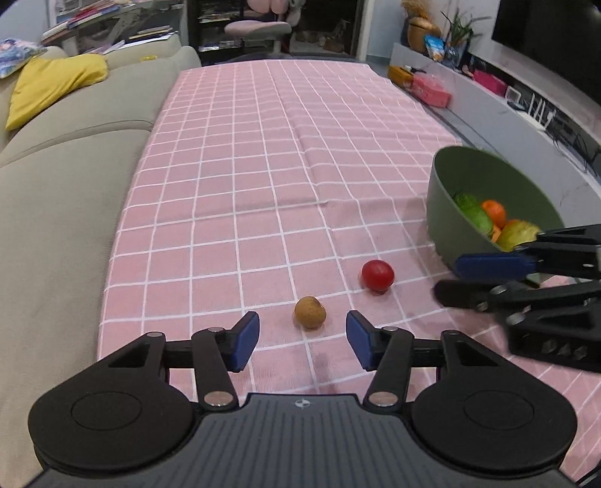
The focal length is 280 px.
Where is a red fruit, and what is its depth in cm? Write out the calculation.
Position in the image: (376, 273)
Edges: (361, 276), (394, 276)
Apparent size = 394 - 361 = 33 px
Real size ≈ 3.0 cm
Depth = focal length × real size / apparent size = 280 × 3.0 / 33 = 25.5 cm
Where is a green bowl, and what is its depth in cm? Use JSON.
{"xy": [460, 168], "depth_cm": 31.2}
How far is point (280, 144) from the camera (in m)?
0.402
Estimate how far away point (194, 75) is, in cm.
65.3
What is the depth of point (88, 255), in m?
0.268
